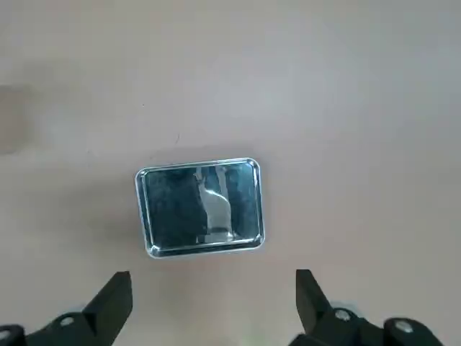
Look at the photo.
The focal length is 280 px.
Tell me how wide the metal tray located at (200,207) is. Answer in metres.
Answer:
Somewhere near 0.27 metres.
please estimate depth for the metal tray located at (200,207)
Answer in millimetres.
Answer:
Close to 615 millimetres.
